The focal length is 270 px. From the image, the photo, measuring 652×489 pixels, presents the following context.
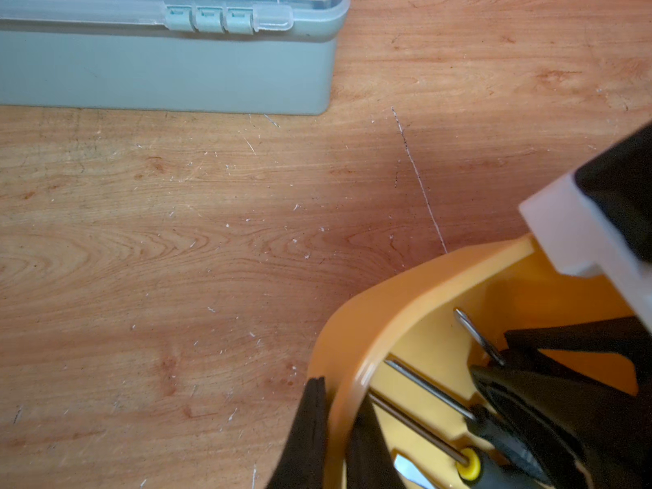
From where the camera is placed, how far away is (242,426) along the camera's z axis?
0.665 ft

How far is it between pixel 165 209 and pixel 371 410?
0.823ft

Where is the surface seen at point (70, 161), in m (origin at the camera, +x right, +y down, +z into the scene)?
(-0.248, -0.076, 0.269)

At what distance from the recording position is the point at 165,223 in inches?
9.88

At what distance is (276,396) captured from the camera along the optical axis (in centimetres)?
20.9

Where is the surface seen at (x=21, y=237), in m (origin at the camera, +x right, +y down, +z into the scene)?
(-0.266, -0.006, 0.244)

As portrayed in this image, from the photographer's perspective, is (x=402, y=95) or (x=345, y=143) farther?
(x=402, y=95)

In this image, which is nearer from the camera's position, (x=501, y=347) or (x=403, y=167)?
(x=501, y=347)

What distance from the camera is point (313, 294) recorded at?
0.233 m

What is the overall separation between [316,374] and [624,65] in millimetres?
510

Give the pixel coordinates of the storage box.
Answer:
[382, 296]

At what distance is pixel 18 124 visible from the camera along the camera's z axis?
28.1 cm

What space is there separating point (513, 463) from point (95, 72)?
1.344 ft

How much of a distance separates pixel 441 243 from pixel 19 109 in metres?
0.445

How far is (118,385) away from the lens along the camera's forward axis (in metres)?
0.210

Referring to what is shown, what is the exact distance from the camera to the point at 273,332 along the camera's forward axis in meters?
0.223

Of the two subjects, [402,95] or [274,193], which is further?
[402,95]

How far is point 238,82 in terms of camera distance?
24.3 centimetres
